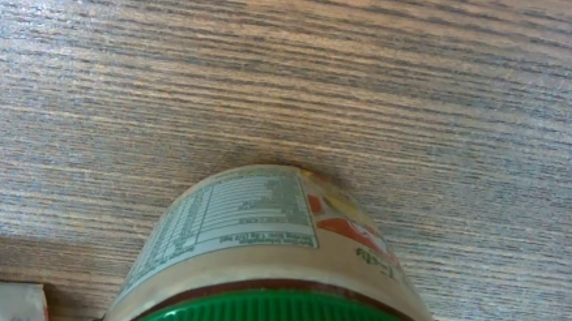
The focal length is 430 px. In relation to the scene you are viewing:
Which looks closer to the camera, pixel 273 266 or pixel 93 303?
pixel 273 266

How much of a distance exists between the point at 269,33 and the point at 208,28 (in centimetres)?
1.5

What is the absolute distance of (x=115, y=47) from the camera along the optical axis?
105 millimetres

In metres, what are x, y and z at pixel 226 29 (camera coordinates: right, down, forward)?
(-0.015, -0.032, 0.105)

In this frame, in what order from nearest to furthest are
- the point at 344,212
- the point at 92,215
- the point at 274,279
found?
the point at 274,279
the point at 344,212
the point at 92,215

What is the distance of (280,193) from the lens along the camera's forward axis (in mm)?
93

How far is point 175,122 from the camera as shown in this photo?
111 millimetres

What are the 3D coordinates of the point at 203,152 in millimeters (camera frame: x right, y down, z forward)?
(-22, -2, 113)

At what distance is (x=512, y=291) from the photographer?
0.132 m

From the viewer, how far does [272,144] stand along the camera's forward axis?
0.374 ft

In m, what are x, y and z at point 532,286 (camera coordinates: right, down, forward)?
(0.076, 0.039, 0.131)

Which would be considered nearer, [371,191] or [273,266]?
[273,266]

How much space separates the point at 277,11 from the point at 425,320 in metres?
0.076

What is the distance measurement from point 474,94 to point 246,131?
2.38 inches

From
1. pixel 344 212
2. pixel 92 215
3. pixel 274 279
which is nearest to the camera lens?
pixel 274 279

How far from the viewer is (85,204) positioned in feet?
0.379

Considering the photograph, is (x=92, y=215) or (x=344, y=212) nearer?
(x=344, y=212)

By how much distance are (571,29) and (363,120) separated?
0.056 m

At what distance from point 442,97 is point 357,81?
2.3 cm

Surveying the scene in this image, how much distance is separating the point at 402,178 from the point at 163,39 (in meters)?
0.073

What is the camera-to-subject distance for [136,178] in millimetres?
114

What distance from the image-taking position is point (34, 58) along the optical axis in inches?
4.10

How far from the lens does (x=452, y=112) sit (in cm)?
11.4
